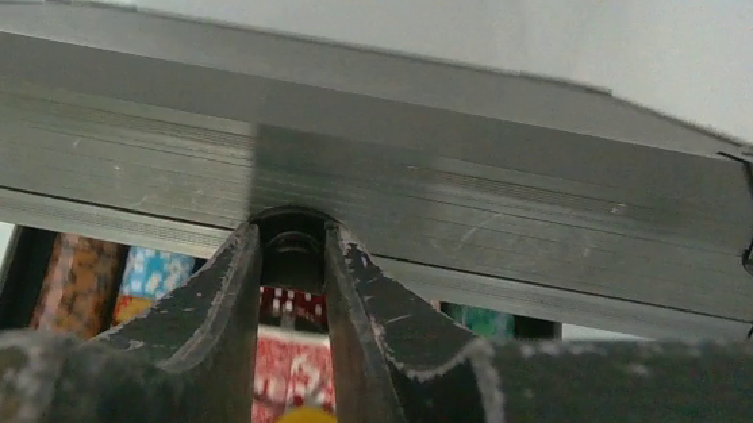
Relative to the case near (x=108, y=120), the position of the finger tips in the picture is lower.
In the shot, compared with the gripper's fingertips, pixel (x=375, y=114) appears higher.
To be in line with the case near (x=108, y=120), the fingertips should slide 46 millimetres left.
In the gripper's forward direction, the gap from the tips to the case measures 21 millimetres.
